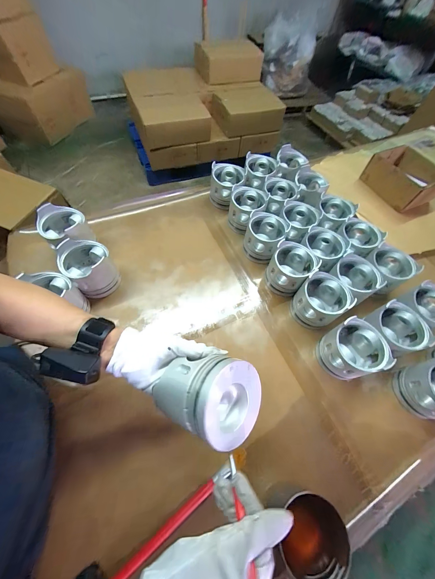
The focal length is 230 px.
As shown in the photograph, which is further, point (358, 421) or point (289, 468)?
point (358, 421)

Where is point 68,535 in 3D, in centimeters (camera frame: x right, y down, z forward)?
(-23.2, 38.4, 35.4)

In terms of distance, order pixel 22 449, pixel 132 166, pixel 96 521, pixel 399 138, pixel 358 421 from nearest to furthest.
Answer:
1. pixel 22 449
2. pixel 96 521
3. pixel 358 421
4. pixel 399 138
5. pixel 132 166

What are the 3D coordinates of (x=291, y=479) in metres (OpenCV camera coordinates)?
(0.126, 0.325, 0.387)

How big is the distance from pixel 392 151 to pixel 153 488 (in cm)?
113.5

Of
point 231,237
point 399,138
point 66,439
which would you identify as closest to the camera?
point 66,439

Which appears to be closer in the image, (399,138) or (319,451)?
(319,451)

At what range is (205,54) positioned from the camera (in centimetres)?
206.9

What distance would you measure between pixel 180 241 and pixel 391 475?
712 millimetres

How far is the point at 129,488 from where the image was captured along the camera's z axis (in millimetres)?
388

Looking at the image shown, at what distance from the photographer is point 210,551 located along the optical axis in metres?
0.201

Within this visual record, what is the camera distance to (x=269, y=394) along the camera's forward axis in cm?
47.0

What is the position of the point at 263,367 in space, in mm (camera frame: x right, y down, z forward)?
(99, 171, 493)

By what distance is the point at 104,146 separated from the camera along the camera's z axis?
2.139m

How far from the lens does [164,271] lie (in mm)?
635

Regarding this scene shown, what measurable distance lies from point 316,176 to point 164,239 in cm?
51.6

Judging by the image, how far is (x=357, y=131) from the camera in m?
2.157

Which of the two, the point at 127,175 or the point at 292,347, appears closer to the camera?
the point at 292,347

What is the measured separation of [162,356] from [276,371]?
0.932 ft

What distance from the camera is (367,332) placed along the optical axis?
18.40 inches

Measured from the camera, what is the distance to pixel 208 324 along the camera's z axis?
1.753 feet

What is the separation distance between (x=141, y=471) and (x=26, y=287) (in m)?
0.360

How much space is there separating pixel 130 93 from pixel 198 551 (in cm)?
288.9
